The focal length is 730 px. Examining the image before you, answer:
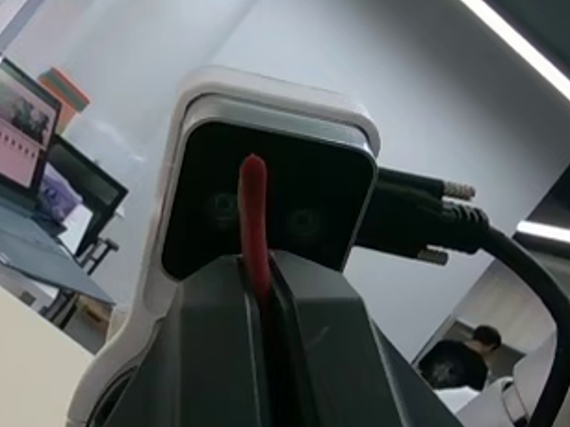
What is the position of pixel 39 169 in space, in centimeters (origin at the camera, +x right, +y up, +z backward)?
(-43.9, 7.8, -126.3)

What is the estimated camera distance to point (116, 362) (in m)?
0.16

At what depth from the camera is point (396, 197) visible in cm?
16.8

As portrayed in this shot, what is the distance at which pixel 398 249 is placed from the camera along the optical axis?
0.563 feet

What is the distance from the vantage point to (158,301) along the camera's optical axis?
0.509 feet

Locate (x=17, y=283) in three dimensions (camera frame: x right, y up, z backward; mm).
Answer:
(-352, -92, -927)

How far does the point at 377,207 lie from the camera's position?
0.17m

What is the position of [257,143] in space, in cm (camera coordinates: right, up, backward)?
(-0.6, 1.4, -14.4)

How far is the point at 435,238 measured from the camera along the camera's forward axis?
172 mm

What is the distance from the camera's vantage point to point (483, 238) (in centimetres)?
17.4

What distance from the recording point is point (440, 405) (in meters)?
0.07

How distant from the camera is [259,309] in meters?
0.08
